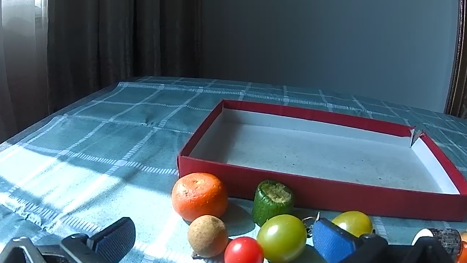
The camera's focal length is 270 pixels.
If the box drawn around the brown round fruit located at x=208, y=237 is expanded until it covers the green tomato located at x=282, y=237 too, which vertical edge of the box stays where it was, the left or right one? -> Left
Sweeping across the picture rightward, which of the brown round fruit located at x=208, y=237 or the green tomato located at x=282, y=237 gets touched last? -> The green tomato
